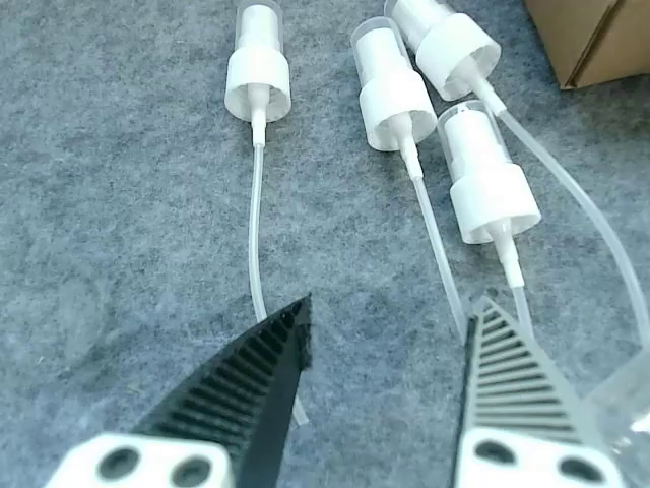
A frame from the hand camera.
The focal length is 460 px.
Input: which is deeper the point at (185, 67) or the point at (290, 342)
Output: The point at (185, 67).
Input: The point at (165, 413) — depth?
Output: Approximately 8.4 cm.
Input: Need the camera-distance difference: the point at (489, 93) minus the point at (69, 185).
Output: Approximately -2.7 cm.
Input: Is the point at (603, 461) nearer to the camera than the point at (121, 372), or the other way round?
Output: The point at (603, 461).
